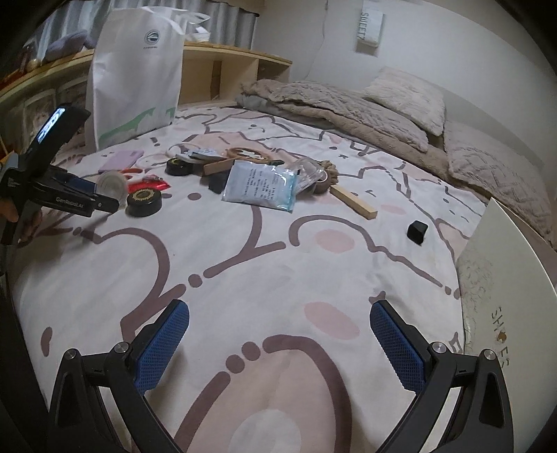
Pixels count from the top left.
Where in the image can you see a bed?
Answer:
(278, 264)
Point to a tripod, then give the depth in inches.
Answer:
There isn't a tripod in this view.
